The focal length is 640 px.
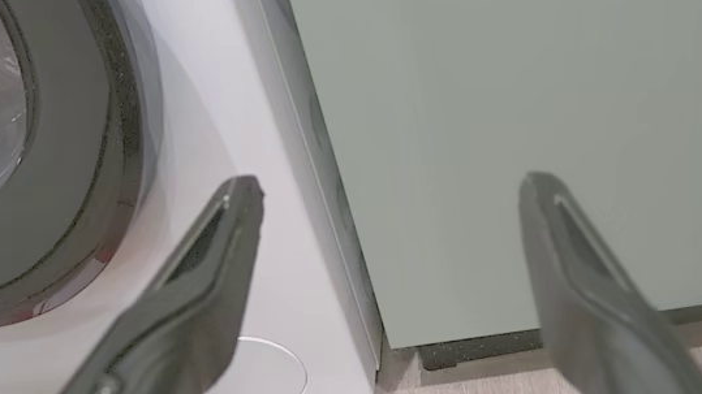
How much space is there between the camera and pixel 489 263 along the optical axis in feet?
1.937

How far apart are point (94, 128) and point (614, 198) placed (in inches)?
16.76

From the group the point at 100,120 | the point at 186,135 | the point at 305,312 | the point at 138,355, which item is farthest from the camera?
the point at 305,312

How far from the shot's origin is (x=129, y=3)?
0.447 meters

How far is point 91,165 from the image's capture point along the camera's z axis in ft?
1.612

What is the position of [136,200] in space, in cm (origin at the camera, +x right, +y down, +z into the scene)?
(-16.5, 0.2, 50.3)

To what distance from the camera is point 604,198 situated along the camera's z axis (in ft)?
1.782

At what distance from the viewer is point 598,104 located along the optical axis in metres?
0.492

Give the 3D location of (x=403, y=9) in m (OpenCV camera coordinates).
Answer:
(0.039, -0.138, 0.457)

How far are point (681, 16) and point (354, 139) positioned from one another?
0.878ft

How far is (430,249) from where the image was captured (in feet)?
1.918

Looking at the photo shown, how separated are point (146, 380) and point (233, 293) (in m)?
0.021

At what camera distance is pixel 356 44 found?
47.6 cm

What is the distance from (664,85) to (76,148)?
1.499ft

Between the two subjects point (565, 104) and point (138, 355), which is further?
point (565, 104)

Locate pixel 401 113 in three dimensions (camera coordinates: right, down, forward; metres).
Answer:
(0.042, -0.067, 0.507)

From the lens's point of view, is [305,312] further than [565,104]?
Yes

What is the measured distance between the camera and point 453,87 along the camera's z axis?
49.1 centimetres

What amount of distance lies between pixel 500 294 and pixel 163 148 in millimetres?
336

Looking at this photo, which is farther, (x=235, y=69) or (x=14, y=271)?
(x=14, y=271)

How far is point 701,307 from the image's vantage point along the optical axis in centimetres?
62.0

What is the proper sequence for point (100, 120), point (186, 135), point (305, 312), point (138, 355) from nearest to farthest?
point (138, 355), point (100, 120), point (186, 135), point (305, 312)

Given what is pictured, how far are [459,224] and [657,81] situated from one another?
0.204 metres
